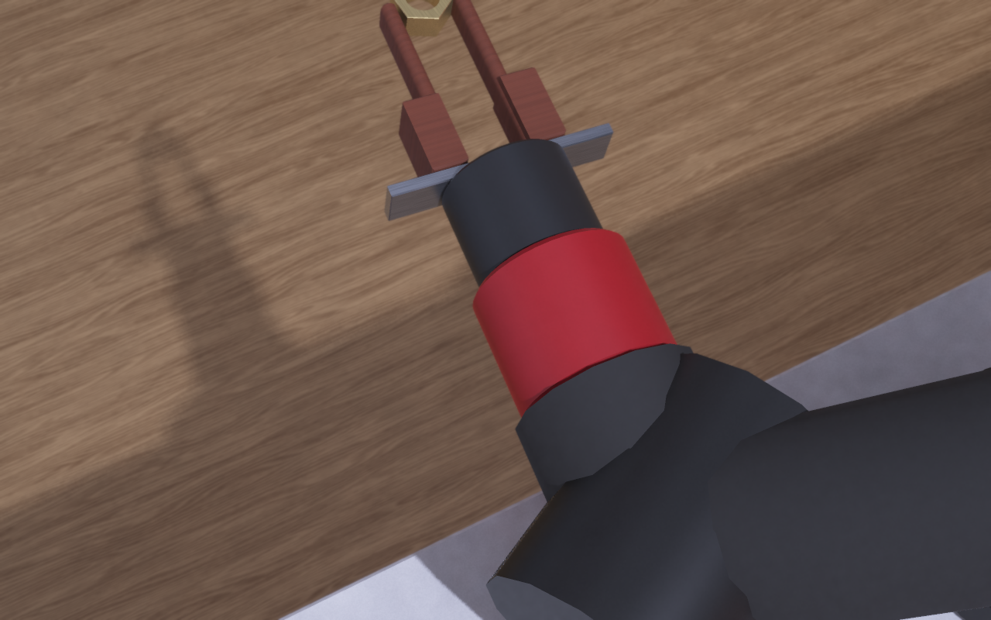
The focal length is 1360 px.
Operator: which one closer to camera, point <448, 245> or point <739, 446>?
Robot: point <739, 446>
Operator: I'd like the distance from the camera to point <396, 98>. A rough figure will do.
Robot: ~186 cm
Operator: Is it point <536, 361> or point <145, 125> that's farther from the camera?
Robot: point <145, 125>
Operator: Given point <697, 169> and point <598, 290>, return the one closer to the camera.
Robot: point <598, 290>
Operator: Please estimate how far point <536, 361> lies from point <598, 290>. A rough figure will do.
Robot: ~4 cm
